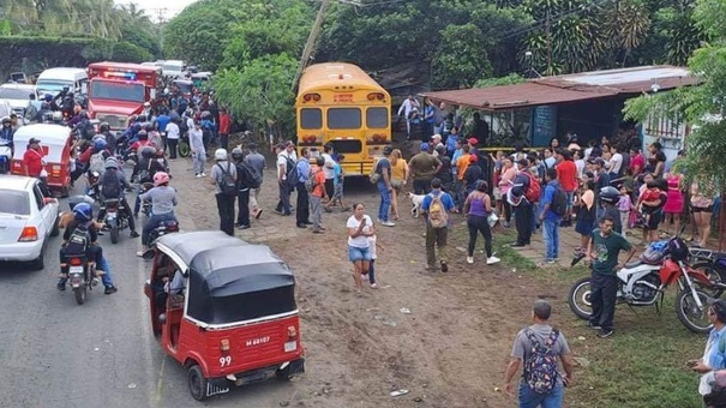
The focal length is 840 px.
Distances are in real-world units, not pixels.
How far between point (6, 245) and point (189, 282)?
5430 mm

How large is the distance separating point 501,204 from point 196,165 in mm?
9440

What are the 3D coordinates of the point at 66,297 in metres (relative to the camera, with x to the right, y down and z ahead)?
(-4.49, 1.41, 12.77)

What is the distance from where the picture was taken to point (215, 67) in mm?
35156

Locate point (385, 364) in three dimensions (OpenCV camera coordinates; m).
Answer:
(0.28, 1.95, 10.24)

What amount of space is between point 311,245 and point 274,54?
15.2 meters

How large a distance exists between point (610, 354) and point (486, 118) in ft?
55.1

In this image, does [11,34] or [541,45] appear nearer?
[541,45]

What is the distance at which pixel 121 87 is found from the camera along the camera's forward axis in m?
29.7

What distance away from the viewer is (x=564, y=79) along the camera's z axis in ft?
74.3

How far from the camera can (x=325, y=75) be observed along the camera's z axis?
22.8m

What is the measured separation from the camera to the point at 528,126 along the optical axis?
25.3 metres

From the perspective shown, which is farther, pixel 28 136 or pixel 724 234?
pixel 28 136

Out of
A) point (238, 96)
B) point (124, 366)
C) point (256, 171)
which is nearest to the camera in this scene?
point (124, 366)

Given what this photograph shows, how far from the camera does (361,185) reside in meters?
22.3

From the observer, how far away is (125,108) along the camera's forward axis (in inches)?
1131

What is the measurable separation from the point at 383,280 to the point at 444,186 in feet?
18.7

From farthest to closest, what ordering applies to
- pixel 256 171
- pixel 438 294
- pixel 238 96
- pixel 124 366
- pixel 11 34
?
1. pixel 11 34
2. pixel 238 96
3. pixel 256 171
4. pixel 438 294
5. pixel 124 366

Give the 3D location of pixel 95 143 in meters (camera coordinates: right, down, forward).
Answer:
(-6.16, -1.40, 19.42)

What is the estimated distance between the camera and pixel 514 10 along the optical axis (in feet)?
94.1

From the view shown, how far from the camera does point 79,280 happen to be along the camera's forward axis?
12242mm

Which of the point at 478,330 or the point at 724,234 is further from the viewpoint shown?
the point at 724,234

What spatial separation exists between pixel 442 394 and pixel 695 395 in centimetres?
267
